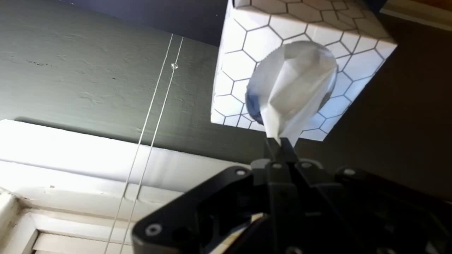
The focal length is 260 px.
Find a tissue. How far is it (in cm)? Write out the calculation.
Position in the image: (298, 88)
Endpoints: (259, 63), (319, 109)
Span in the image = sqrt((319 - 259)^2 + (109 - 63)^2) = 76 px
Actual span: about 5.5 cm
Depth = focal length * actual span / span in the image = 260 * 5.5 / 76 = 18.8 cm
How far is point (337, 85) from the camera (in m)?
0.20
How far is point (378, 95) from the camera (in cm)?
52.4
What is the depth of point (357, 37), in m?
0.17
